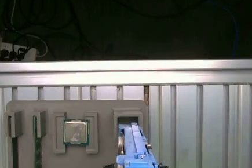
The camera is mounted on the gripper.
The camera is separated from the dark drop located at [120, 5] by one hundred thirteen centimetres.
In reality, the processor chip located at [74, 132] is four centimetres wide.
The z-distance from the camera to the processor chip located at [74, 132] is thirty-two centimetres.
